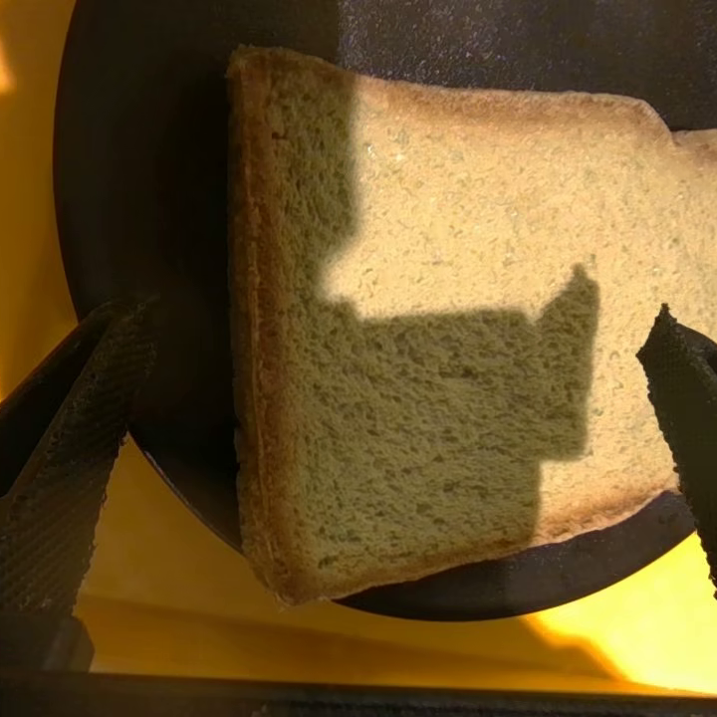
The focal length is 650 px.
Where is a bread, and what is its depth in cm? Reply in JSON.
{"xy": [475, 227], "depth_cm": 13.8}
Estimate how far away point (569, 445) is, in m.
0.153
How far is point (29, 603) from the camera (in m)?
0.076
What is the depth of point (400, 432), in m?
0.139
